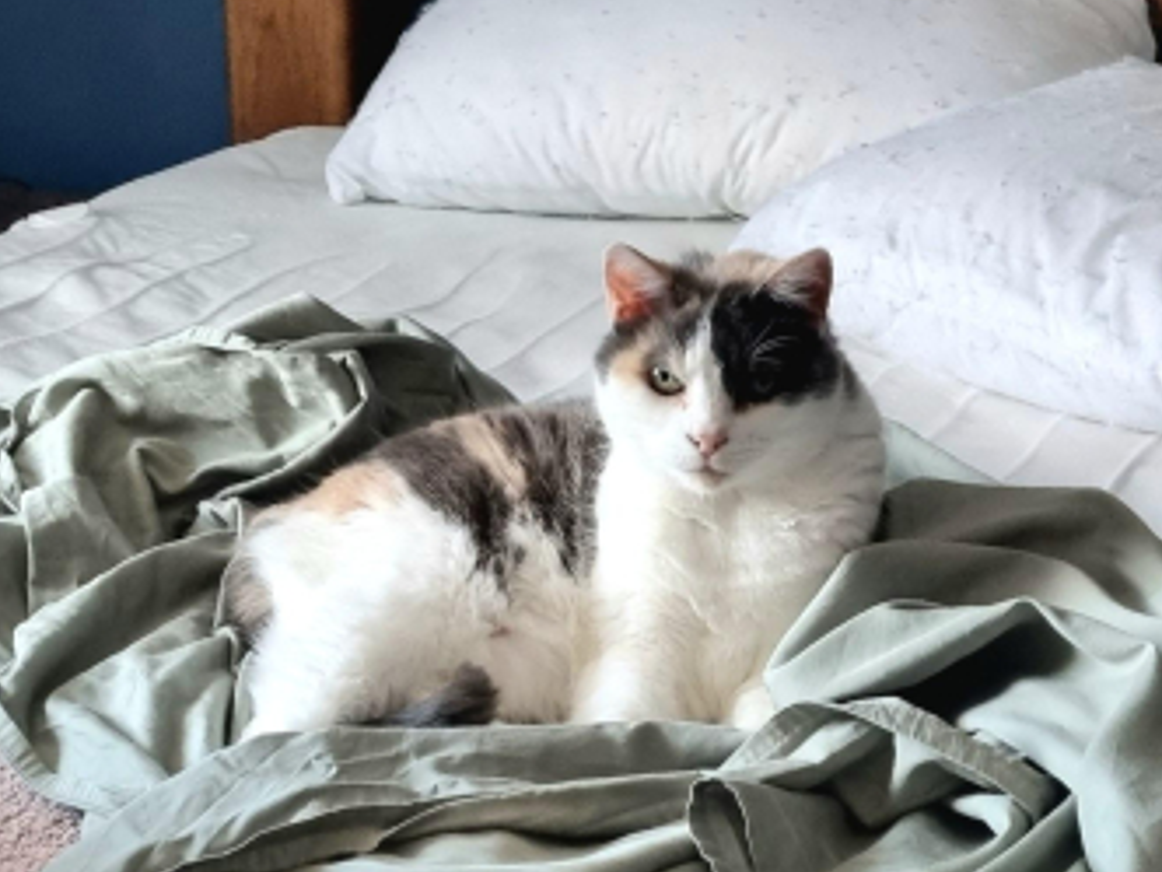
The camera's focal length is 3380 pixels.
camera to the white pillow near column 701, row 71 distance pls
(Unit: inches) 96.3 inches
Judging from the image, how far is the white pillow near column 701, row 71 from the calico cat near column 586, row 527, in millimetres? 704 millimetres
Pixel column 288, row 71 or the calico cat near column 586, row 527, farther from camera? pixel column 288, row 71
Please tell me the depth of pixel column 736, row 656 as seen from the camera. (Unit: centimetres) 179.2 centimetres
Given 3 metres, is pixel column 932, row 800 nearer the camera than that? yes
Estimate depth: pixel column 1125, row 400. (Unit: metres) 2.082 metres
